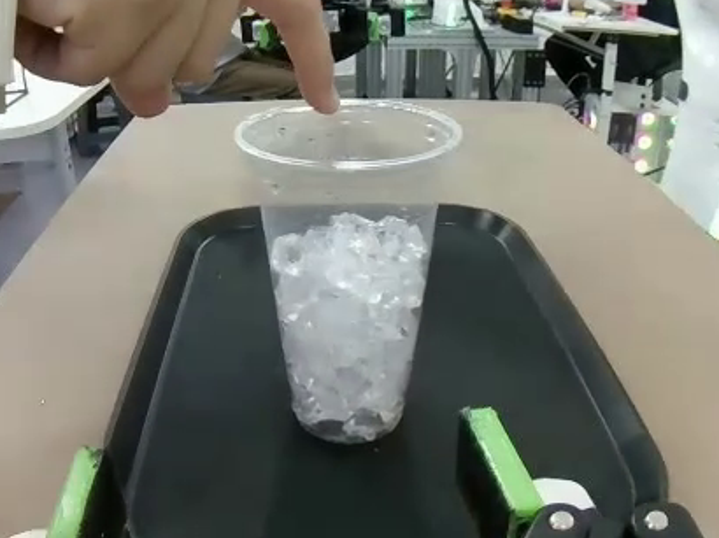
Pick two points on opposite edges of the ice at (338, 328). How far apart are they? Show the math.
Actual size ~ 5.9 cm
Edges: (281, 328), (416, 328)
Apparent size = 416 - 281 = 135 px
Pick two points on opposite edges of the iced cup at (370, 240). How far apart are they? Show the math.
Actual size ~ 14.4 cm
Edges: (342, 105), (405, 402)
Apparent size = sqrt((405 - 342)**2 + (402 - 105)**2) = 304 px
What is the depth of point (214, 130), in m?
0.735
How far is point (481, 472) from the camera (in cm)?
12.6
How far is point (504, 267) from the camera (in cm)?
43.6
